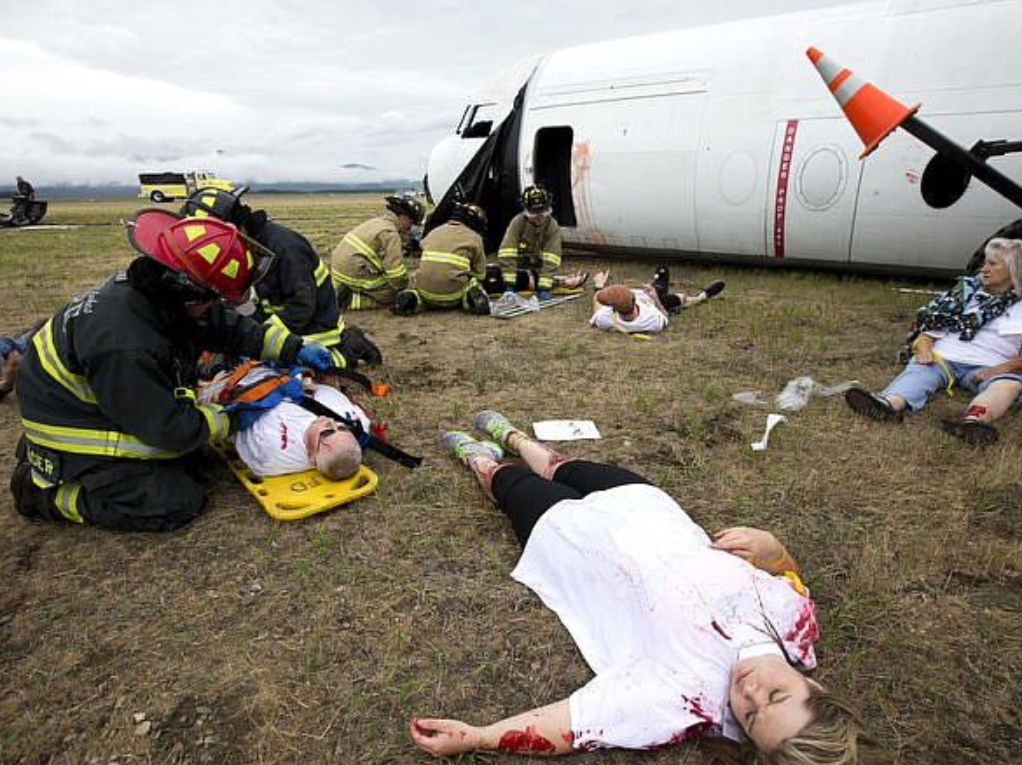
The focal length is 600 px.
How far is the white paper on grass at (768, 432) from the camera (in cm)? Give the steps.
Opposite edges: (779, 413), (754, 451)
Real span ≈ 31.2 cm
Span in the image = √((779 − 754)² + (451 − 413)²) = 45 px
Depth = focal length × real span ÷ span in the image = 600 × 31.2 ÷ 45 = 416.0 cm
